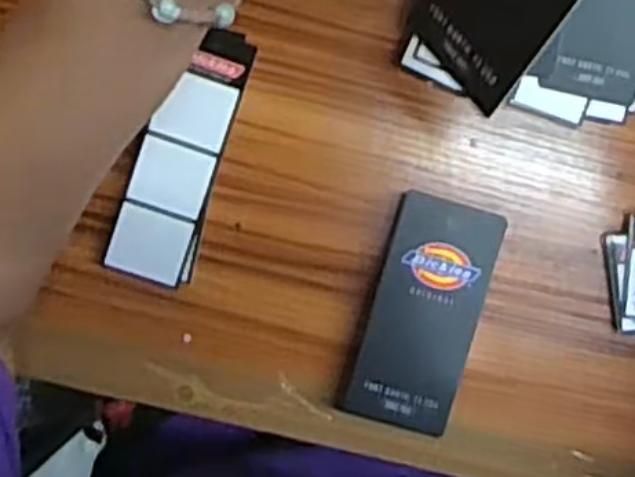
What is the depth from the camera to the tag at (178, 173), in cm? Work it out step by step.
Edge pixels: (222, 28), (141, 279)
True size across the view ≈ 12.3 cm
Size in the image = √((222 - 141)² + (279 - 28)²) = 264 px
Focal length ≈ 880 px
Depth = focal length · true size / size in the image = 880 · 12.3 / 264 = 41.0 cm
